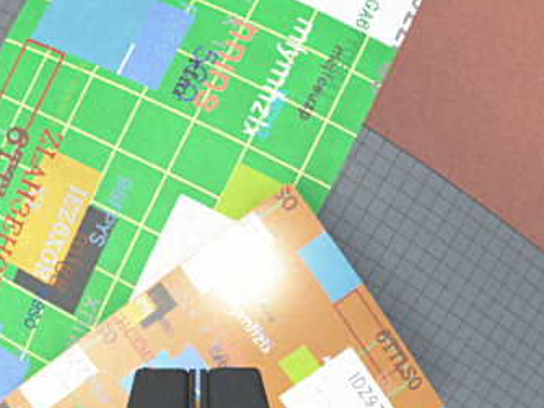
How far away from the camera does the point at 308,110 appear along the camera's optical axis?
0.287 metres

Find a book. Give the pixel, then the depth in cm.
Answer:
(232, 317), 25.3 cm

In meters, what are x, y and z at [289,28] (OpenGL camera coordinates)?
(0.011, 0.096, -0.288)

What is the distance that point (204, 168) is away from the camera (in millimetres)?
284

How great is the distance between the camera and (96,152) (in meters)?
0.282

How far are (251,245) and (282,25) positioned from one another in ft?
0.405

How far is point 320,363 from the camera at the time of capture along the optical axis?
9.99 inches

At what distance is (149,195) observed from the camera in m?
0.282

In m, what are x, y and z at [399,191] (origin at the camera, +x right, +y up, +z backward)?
(0.069, 0.007, -0.287)

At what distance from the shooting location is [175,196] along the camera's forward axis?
0.928ft

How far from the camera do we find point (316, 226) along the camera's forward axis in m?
0.256

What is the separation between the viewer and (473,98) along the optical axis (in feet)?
3.528
